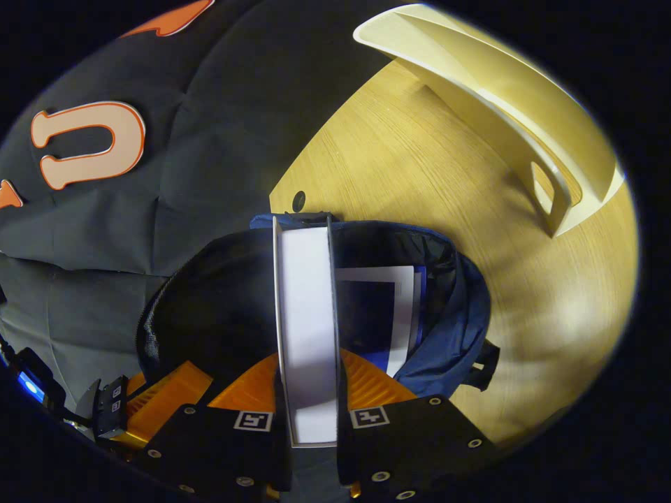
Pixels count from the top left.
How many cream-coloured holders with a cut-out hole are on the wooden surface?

Just one

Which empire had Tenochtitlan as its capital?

The Aztec Empire

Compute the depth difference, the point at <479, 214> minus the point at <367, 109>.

-130 mm

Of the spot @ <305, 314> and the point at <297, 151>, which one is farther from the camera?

The point at <297, 151>

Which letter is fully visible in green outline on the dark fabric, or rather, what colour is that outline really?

Orange

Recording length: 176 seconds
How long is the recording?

The recording is 176 seconds long.

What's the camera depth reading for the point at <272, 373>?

109 mm

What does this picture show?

A gripper with orange fingers holds a pale, narrow, box-like object over an open dark blue bag, beside a wooden surface with a cream holder and some black fabric with lettering.

